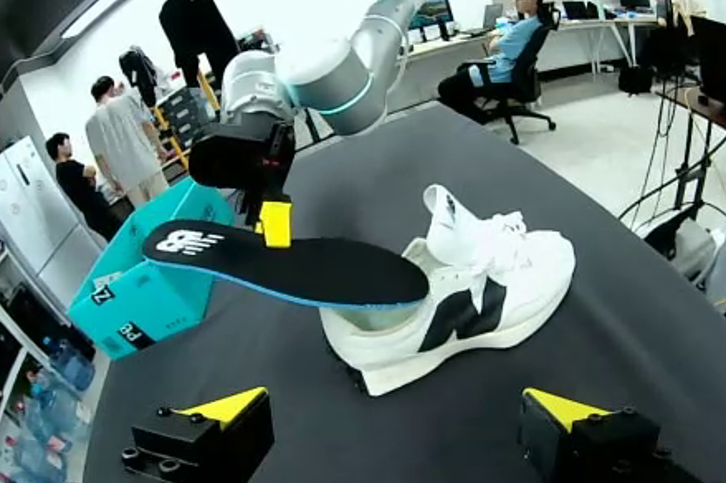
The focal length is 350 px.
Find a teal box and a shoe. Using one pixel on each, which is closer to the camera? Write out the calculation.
Teal box: at (152, 303), depth ≈ 49.7 cm
Shoe: at (501, 278), depth ≈ 34.4 cm
Compare the depths: 34.4 < 49.7
Closer to the camera: shoe
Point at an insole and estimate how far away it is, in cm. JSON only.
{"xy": [321, 272], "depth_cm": 27.6}
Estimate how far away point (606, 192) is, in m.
1.649
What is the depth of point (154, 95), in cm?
191.6
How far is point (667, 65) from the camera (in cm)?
253.8
